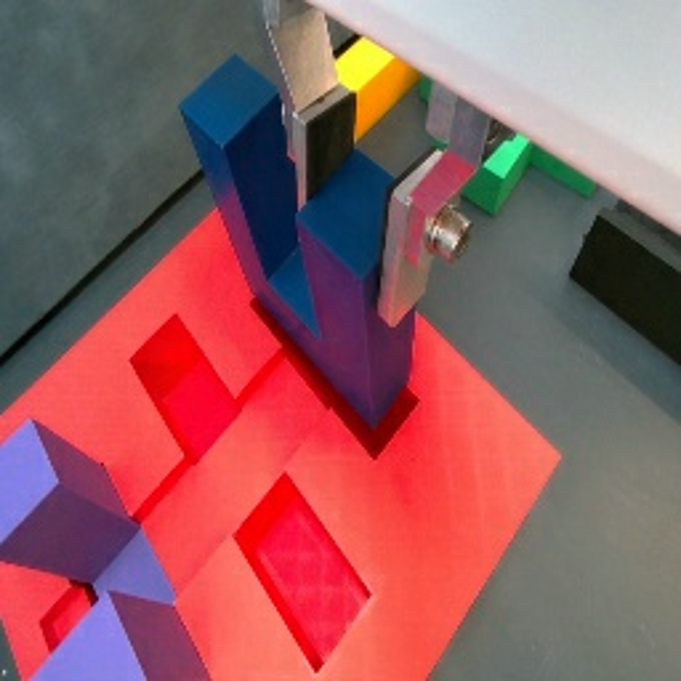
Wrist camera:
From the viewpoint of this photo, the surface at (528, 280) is 12 inches away.
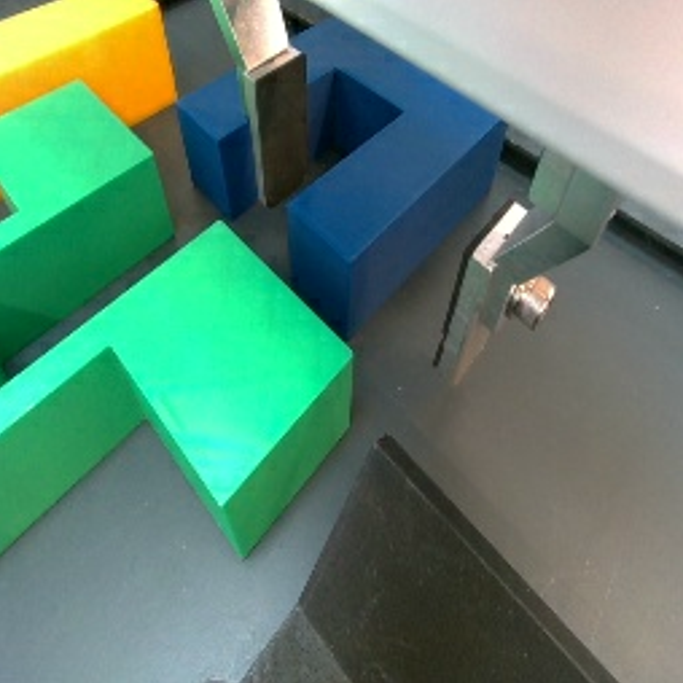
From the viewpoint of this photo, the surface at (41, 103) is 7 inches away.
